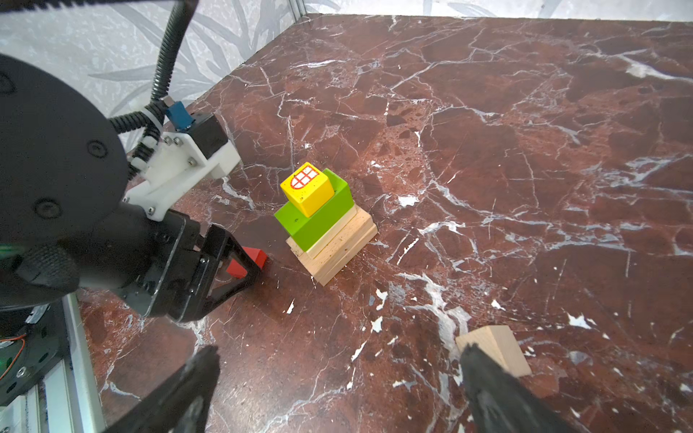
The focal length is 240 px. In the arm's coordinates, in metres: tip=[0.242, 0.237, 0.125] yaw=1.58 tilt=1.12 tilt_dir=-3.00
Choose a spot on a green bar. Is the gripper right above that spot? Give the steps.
Green bar: pixel (306, 230)
Going straight down, the gripper lands at: (377, 383)
Offset right in the image ≈ -0.037 m
Offset up in the image ≈ 0.094 m
Image right, in the arm's axes = (cos(yaw), sin(yaw)) = (cos(1.58), sin(1.58)) = (-0.009, 1.000)
Image up, in the arm's axes = (-sin(yaw), cos(yaw)) = (-1.000, -0.009)
Move = offset right × image right + offset up × image up = -0.037 × (-0.009, 1.000) + 0.094 × (-1.000, -0.009) = (-0.094, -0.038) m
Goal = tip + move = (0.242, 0.237) + (-0.094, -0.038) = (0.148, 0.199) m
Distance to move = √((-0.094)² + (-0.038)²) = 0.101 m
Lined up (within 0.02 m)? 0.101 ≥ 0.02, so no
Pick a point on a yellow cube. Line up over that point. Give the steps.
Yellow cube: pixel (306, 187)
Going straight down, the gripper lands at: (377, 383)
Offset right in the image ≈ -0.027 m
Offset up in the image ≈ 0.110 m
Image right, in the arm's axes = (cos(yaw), sin(yaw)) = (cos(1.58), sin(1.58)) = (-0.009, 1.000)
Image up, in the arm's axes = (-sin(yaw), cos(yaw)) = (-1.000, -0.009)
Move = offset right × image right + offset up × image up = -0.027 × (-0.009, 1.000) + 0.110 × (-1.000, -0.009) = (-0.110, -0.028) m
Goal = tip + move = (0.242, 0.237) + (-0.110, -0.028) = (0.132, 0.209) m
Distance to move = √((-0.110)² + (-0.028)²) = 0.114 m
Lined up before the move (within 0.02 m)? 0.114 ≥ 0.02, so no
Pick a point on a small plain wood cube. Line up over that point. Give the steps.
Small plain wood cube: pixel (494, 337)
Going straight down, the gripper lands at: (377, 383)
Offset right in the image ≈ 0.085 m
Offset up in the image ≈ 0.020 m
Image right, in the arm's axes = (cos(yaw), sin(yaw)) = (cos(1.58), sin(1.58)) = (-0.009, 1.000)
Image up, in the arm's axes = (-sin(yaw), cos(yaw)) = (-1.000, -0.009)
Move = offset right × image right + offset up × image up = 0.085 × (-0.009, 1.000) + 0.020 × (-1.000, -0.009) = (-0.021, 0.085) m
Goal = tip + move = (0.242, 0.237) + (-0.021, 0.085) = (0.221, 0.322) m
Distance to move = √((-0.021)² + 0.085²) = 0.088 m
Lined up before the move (within 0.02 m)? 0.088 ≥ 0.02, so no
